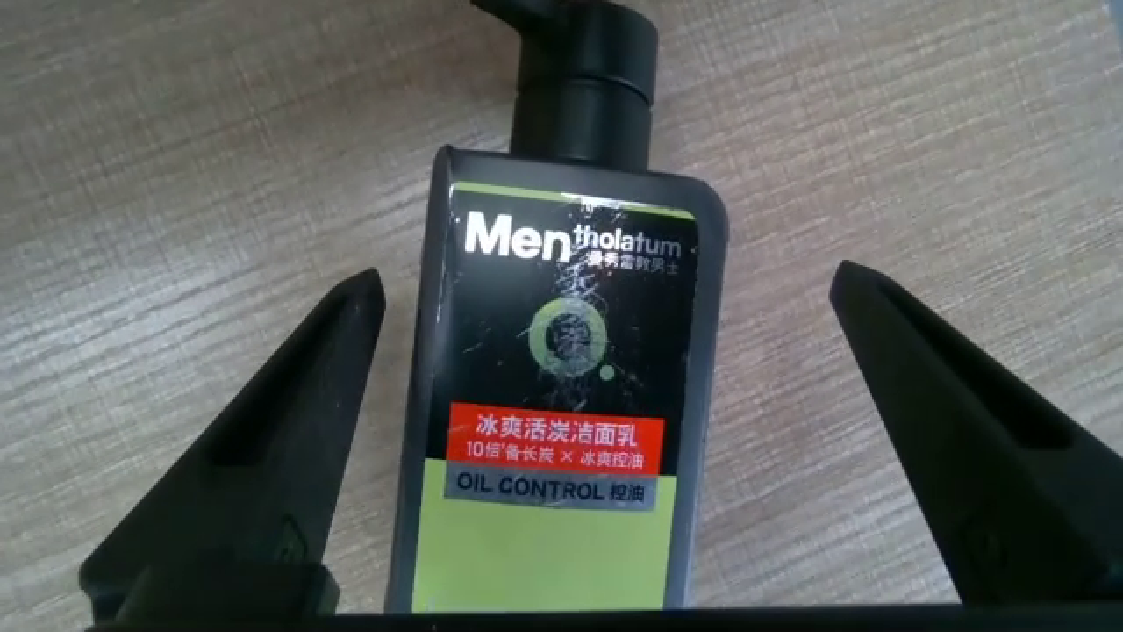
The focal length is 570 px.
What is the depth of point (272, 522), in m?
0.07
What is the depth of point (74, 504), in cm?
14.7
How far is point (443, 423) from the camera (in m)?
0.11
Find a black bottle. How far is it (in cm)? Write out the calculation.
Location: (574, 255)
Edges: (420, 298), (715, 329)
Size in the image = √((715 − 420)² + (329 − 298)²) = 297 px
Actual size ≈ 5.7 cm
Distance from the camera = focal length × actual size / size in the image = 570 × 5.7 / 297 = 10.9 cm
